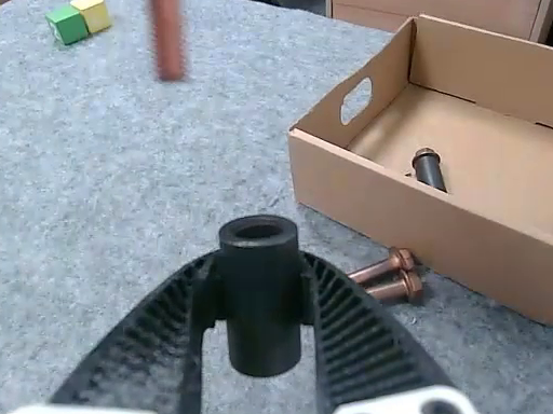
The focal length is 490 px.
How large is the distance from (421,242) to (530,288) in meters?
0.06

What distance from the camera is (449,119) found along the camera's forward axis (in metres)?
0.38

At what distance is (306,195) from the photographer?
329mm

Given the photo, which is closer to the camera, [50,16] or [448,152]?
[448,152]

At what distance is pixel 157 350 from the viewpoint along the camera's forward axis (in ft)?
0.30

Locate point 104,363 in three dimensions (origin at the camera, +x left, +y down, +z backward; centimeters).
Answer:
(3.0, 2.7, -8.9)

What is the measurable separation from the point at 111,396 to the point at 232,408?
0.620ft

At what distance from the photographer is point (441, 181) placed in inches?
12.41

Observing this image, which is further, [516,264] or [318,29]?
[318,29]

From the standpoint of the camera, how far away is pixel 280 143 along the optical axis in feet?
1.26

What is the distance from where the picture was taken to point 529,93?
36.1cm

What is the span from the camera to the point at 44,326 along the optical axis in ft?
0.97

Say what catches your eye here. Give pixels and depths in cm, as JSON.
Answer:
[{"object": "black cylindrical sleeve", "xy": [261, 343], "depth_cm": 12.8}]

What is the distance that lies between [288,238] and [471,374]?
0.601ft

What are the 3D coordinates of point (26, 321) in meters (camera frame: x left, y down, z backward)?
(0.148, 0.068, -0.301)

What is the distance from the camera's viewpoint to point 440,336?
0.884 feet

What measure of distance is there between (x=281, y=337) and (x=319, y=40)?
0.41 meters

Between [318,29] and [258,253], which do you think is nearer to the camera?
[258,253]
